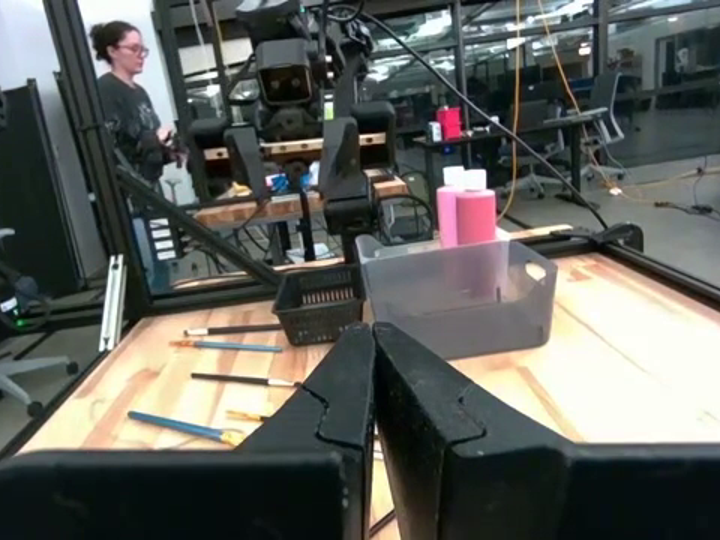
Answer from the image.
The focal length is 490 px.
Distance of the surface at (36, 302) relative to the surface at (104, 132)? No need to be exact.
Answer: 336 mm
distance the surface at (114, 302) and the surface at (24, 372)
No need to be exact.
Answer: 2483 mm
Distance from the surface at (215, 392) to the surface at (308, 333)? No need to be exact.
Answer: 128 mm
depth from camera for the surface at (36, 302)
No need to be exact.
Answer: 806 mm
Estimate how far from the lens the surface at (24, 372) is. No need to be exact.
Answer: 2604 mm
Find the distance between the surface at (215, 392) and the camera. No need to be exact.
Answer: 513 mm
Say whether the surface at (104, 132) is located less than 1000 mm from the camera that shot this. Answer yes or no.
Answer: Yes
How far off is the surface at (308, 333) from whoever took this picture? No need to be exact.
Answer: 585 mm
